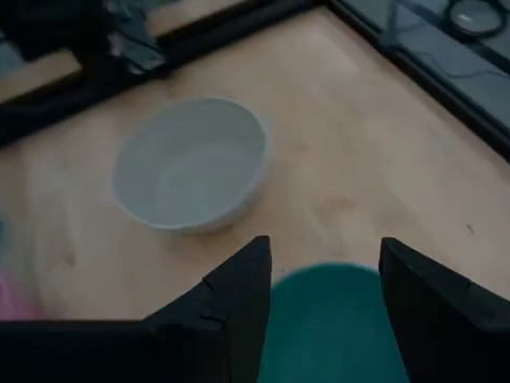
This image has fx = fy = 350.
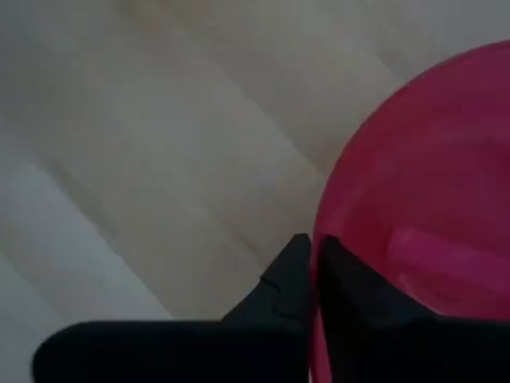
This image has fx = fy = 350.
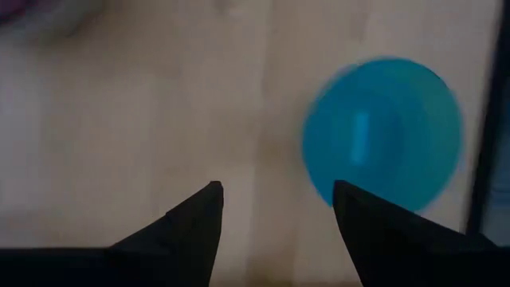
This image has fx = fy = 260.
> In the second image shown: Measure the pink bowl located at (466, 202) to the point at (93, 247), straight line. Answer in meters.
Just about 0.158 metres.
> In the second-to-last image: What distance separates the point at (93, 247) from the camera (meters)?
About 0.162 metres.
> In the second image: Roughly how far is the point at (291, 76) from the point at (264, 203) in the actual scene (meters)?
Estimated: 0.052 metres.
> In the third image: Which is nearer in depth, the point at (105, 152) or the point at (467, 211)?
Going with the point at (105, 152).
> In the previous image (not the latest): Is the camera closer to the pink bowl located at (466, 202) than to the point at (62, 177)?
yes
